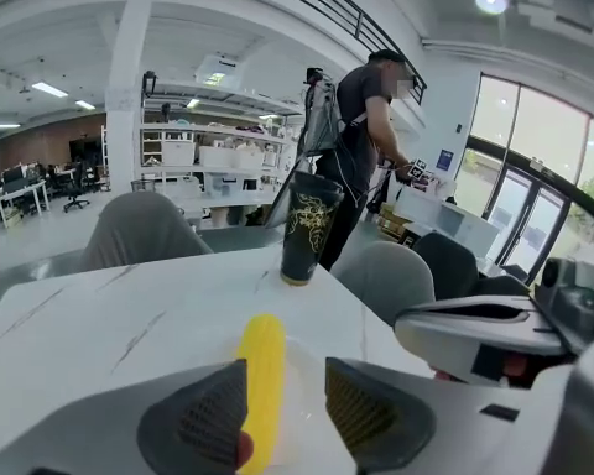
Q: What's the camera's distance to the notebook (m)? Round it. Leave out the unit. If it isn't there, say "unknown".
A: unknown
